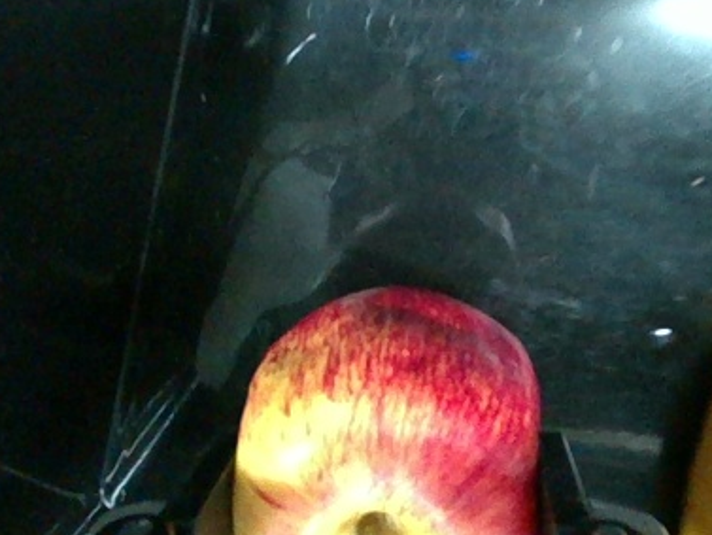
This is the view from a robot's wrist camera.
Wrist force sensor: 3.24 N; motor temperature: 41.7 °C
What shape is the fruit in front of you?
Roughly round
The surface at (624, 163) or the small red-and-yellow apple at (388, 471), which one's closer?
the small red-and-yellow apple at (388, 471)
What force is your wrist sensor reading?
My wrist force sensor is reading 3.24 N.
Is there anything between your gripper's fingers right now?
Yes, a red and yellow apple is between my gripper's fingers.
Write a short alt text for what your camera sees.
A red and yellow apple at the bottom of the view, in front of a dark, glossy, scuffed surface.
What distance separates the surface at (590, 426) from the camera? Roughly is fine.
21 centimeters
